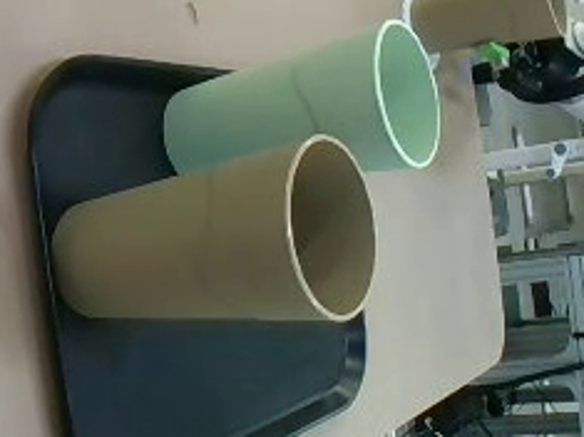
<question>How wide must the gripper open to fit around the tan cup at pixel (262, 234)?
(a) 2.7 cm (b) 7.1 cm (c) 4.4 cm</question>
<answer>(b) 7.1 cm</answer>
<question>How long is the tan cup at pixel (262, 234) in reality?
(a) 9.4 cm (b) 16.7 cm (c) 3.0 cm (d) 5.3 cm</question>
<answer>(b) 16.7 cm</answer>
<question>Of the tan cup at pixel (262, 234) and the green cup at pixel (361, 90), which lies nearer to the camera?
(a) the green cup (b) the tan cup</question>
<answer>(b) the tan cup</answer>
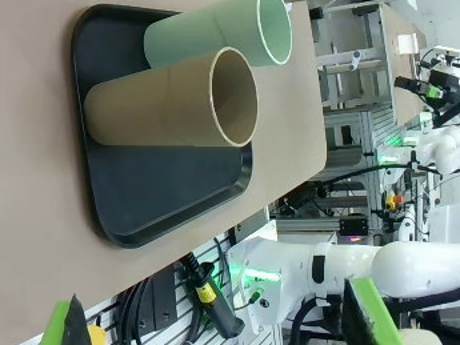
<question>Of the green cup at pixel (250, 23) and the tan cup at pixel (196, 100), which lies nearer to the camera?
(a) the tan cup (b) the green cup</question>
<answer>(a) the tan cup</answer>
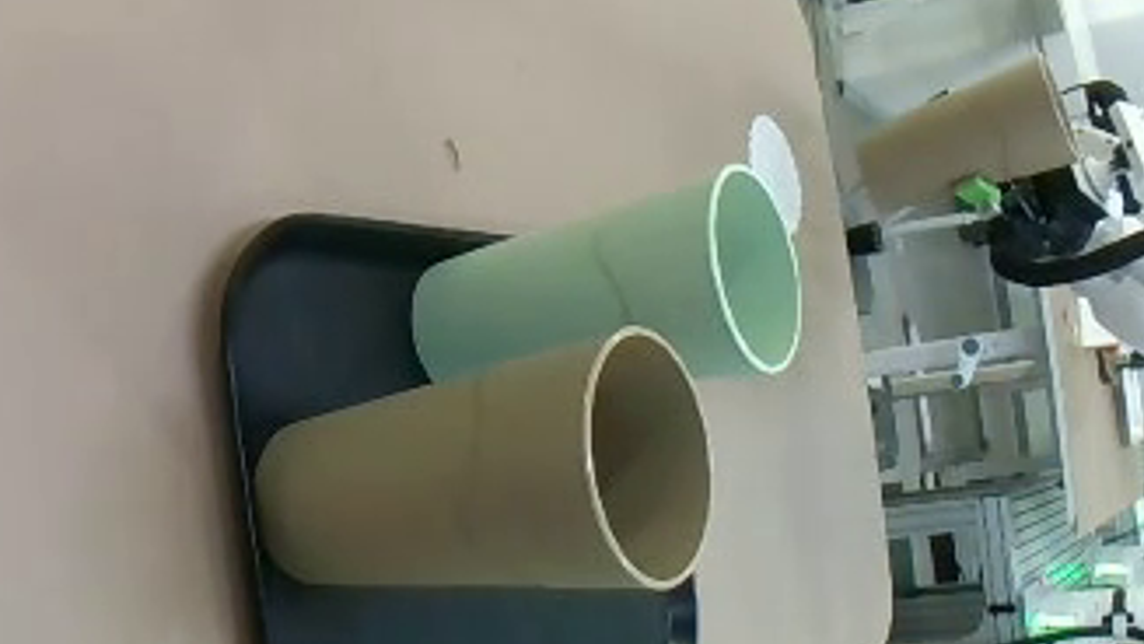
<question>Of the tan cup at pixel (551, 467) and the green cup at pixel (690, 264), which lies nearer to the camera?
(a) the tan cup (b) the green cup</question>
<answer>(a) the tan cup</answer>
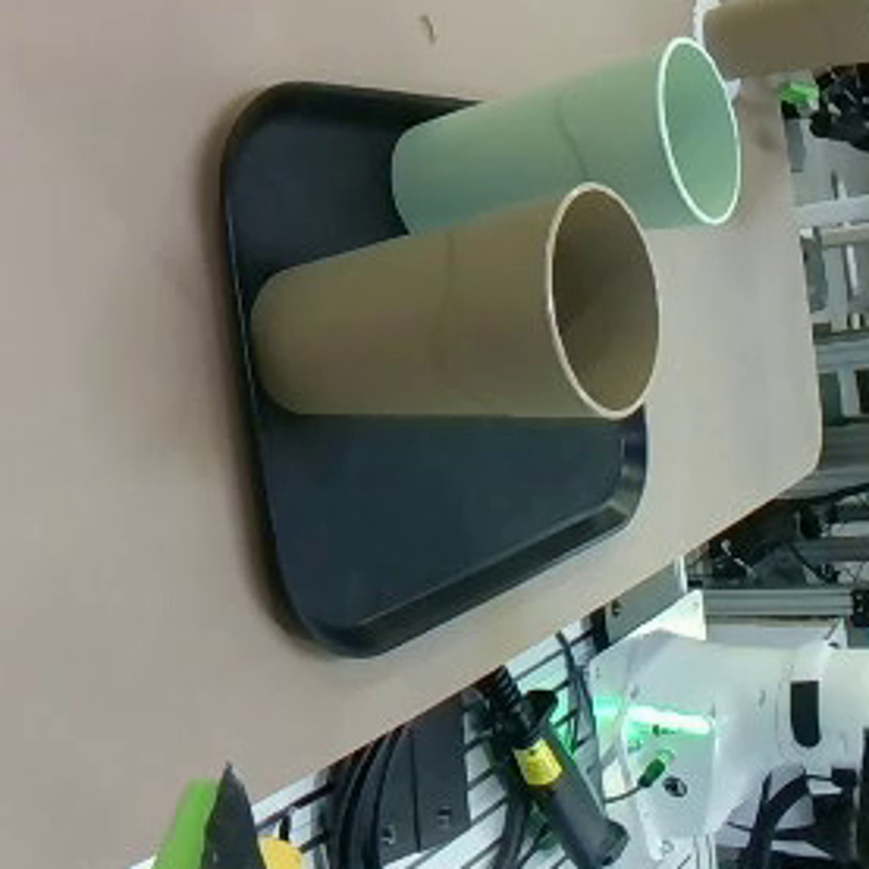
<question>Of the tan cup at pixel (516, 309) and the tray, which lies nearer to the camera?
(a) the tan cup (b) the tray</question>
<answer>(a) the tan cup</answer>
